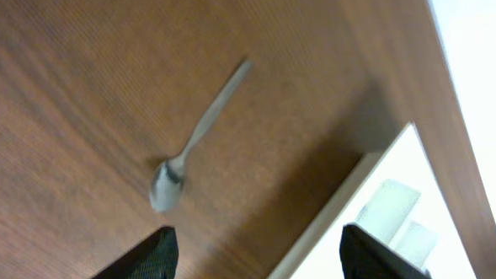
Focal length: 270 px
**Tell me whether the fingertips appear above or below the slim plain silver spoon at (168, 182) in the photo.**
below

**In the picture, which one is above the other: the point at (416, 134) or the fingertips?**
the point at (416, 134)

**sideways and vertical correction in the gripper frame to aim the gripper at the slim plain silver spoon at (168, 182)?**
left 0.072 m, down 0.050 m

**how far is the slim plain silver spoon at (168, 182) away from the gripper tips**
0.138 m

